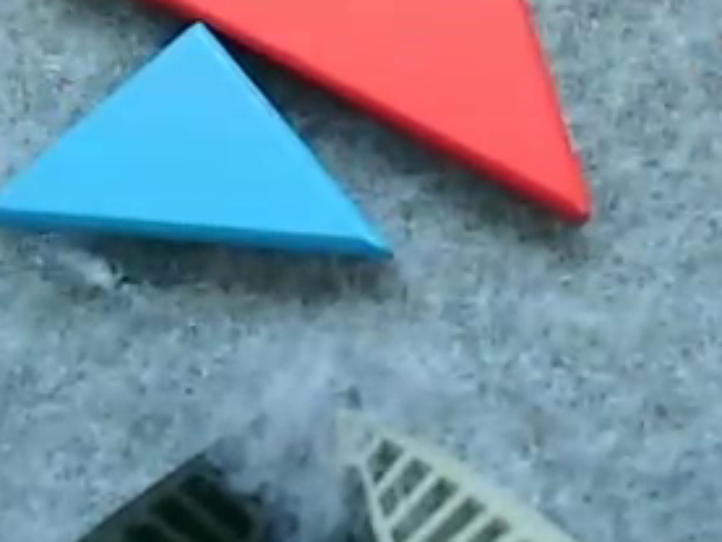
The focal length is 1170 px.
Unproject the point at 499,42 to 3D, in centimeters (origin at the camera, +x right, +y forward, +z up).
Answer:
(1.5, 12.9, 2.5)

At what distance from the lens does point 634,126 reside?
0.444 feet

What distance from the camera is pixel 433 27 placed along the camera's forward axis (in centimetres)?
13.0

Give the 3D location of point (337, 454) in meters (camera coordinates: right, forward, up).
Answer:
(-0.003, 0.133, -0.021)

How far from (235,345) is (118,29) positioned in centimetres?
4.1

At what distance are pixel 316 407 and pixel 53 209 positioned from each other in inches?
1.47

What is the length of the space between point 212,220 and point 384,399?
2.9cm

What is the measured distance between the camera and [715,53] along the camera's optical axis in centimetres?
13.5

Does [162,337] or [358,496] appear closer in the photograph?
[358,496]

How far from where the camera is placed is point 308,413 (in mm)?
137

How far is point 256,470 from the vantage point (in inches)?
5.38

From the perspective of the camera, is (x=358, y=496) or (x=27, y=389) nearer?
(x=358, y=496)

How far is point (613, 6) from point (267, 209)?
0.155 feet

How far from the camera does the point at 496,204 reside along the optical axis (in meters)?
0.136

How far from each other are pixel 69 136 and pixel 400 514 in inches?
2.26

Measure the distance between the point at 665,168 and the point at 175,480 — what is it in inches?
2.54

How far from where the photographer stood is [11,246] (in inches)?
5.65

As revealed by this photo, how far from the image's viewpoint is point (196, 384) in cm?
13.9

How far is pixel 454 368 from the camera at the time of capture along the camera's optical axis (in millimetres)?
135

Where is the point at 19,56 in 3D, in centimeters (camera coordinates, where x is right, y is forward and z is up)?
(-4.2, 14.5, 2.6)
